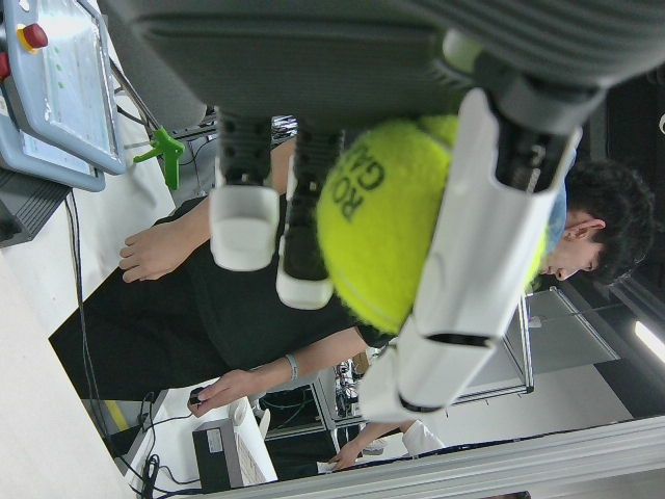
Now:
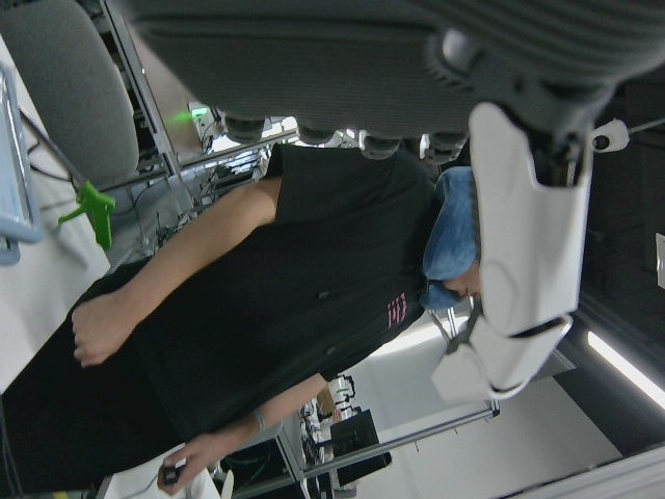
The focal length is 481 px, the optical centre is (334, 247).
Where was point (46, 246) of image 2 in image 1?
[124, 181]
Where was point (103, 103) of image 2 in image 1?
hidden
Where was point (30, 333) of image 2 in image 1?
[107, 256]
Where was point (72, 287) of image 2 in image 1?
[142, 221]
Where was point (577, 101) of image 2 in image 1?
on the gripper
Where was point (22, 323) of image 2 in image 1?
[101, 247]
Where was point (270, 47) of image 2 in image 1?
on the gripper
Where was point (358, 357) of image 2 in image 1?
hidden
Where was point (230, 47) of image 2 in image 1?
on the gripper
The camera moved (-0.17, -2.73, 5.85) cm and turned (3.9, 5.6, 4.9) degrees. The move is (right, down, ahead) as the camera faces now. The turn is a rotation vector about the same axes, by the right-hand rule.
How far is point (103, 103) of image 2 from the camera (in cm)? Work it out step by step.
Same point in image 1: hidden, so can't triangulate
Estimated depth ~ 123.6 cm
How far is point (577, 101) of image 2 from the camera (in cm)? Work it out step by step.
Same point in image 1: it moves with the camera, so can't triangulate
Estimated depth ~ 10.2 cm
